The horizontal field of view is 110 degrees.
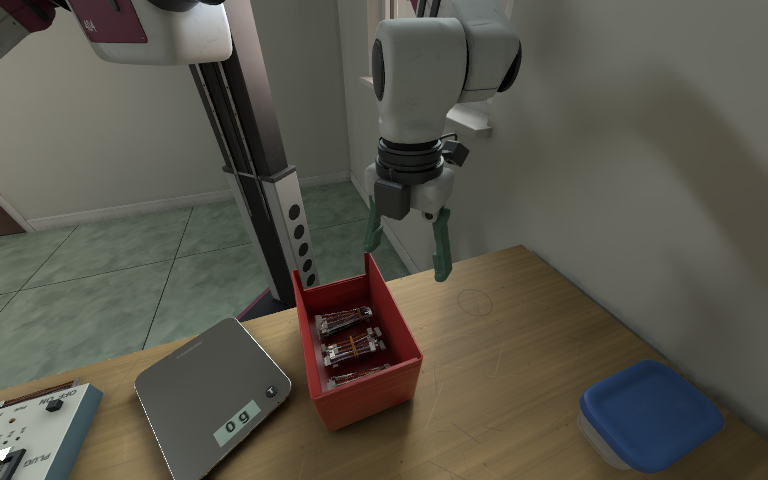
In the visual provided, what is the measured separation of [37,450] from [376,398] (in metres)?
0.44

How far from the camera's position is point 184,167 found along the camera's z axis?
217.9 cm

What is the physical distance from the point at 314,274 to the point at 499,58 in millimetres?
1010

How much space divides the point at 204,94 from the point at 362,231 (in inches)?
55.77

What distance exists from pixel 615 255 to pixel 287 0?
2373 millimetres

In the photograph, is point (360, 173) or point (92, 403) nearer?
point (92, 403)

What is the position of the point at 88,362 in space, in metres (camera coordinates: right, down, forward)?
(-1.365, 0.566, 1.248)

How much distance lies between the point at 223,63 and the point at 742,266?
1.02 metres

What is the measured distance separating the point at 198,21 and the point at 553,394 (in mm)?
877

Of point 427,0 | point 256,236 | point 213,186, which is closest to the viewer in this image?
point 427,0

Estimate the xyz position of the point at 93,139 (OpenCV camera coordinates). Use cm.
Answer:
(-203.1, -70.3, 188.8)

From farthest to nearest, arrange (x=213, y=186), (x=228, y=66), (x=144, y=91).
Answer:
(x=213, y=186), (x=144, y=91), (x=228, y=66)

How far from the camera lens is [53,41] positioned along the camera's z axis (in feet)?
5.18

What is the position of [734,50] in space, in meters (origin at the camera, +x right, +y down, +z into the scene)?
(0.466, -0.252, 0.359)

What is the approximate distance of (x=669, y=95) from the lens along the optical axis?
0.43 meters

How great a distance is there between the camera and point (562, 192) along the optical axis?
633 millimetres

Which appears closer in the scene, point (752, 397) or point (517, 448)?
point (517, 448)

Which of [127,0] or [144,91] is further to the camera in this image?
[144,91]

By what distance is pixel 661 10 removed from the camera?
415 millimetres

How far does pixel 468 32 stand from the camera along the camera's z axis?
8.09 inches

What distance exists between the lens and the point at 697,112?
40.3cm

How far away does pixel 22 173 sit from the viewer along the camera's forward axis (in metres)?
1.86

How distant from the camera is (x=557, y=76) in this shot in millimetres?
585
